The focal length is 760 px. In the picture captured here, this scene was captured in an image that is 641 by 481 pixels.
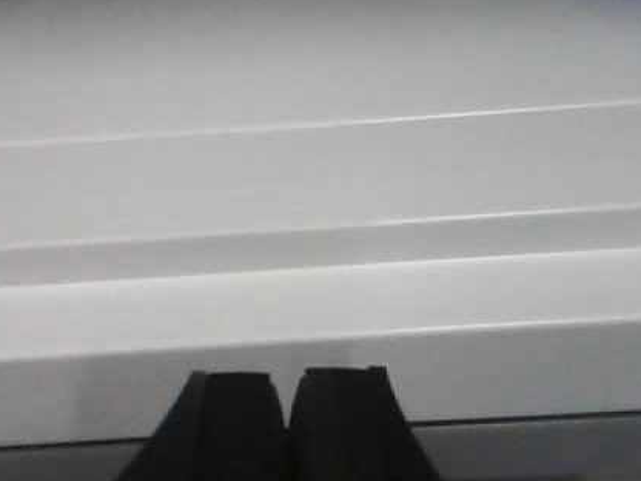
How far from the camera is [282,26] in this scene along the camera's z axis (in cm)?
30.1

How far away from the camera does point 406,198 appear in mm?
182

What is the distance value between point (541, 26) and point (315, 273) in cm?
16.2

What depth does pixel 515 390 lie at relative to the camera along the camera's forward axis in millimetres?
162

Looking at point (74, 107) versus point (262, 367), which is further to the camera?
point (74, 107)

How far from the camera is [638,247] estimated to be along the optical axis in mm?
174

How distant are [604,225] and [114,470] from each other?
0.12 metres

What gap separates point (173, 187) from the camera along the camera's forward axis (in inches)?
7.56

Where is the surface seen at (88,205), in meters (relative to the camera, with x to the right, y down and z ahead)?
(-0.057, -0.009, 0.185)

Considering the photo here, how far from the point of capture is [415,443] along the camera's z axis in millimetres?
106

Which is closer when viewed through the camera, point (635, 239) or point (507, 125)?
point (635, 239)

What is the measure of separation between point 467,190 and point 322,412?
91mm

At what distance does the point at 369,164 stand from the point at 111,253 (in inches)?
2.73

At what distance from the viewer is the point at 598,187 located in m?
0.18

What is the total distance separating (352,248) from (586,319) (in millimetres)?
51

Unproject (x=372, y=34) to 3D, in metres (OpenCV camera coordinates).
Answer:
(0.019, -0.078, 0.287)

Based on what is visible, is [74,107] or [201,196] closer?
[201,196]

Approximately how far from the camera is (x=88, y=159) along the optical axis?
0.682 ft

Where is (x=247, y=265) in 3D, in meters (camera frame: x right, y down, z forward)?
(-0.017, 0.006, 0.173)

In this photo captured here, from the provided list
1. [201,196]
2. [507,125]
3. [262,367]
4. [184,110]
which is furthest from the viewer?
[184,110]

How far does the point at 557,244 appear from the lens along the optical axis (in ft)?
0.57

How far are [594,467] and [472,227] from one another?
2.37 inches

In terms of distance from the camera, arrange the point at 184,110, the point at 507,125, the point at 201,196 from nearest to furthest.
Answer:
the point at 201,196, the point at 507,125, the point at 184,110
